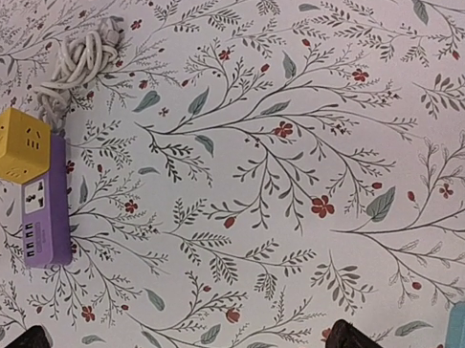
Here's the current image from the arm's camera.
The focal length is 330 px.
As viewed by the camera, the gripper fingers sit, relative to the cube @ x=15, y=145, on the right.
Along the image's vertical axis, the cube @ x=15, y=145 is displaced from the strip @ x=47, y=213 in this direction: up.
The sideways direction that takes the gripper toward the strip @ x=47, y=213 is left.
